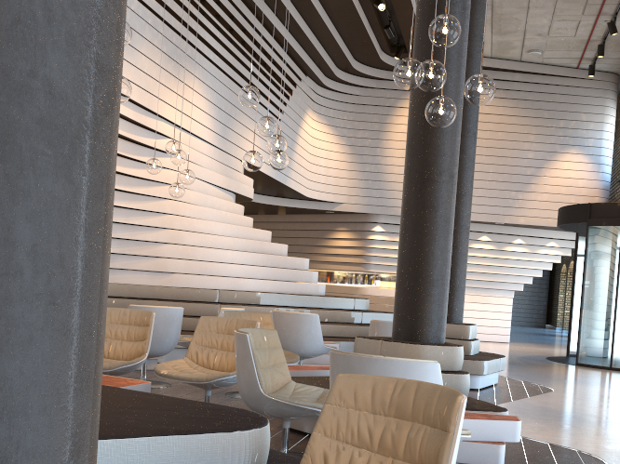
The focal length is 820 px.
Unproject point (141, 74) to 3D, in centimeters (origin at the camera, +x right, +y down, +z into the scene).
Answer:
(-183, -169, 906)

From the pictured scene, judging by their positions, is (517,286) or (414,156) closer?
(414,156)

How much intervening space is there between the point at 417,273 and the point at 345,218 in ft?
42.6

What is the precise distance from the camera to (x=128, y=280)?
992 centimetres

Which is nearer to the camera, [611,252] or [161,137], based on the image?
[161,137]

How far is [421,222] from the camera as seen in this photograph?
5.66 m

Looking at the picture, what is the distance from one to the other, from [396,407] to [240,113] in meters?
10.3

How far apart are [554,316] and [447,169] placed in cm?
2890

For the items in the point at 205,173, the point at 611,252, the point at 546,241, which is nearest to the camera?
the point at 205,173

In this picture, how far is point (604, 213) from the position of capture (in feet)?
45.3

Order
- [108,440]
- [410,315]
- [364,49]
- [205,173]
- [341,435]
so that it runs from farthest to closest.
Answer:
[364,49]
[205,173]
[410,315]
[341,435]
[108,440]

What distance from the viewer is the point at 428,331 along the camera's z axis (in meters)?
5.60

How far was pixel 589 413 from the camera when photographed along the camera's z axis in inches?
309

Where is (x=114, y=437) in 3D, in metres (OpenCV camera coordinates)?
(-0.60, 0.63, 2.45)

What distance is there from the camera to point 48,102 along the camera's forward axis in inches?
20.0

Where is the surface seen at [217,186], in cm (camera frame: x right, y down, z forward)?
(-131, -64, 1170)

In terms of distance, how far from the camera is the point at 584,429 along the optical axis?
6.81 m

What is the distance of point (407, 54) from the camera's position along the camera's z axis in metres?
17.4

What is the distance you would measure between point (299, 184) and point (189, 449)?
14.0 meters

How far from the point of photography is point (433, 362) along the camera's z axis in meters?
3.59

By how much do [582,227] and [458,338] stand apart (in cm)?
756

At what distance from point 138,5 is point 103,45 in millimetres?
8826

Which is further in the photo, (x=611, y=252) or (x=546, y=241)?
(x=546, y=241)
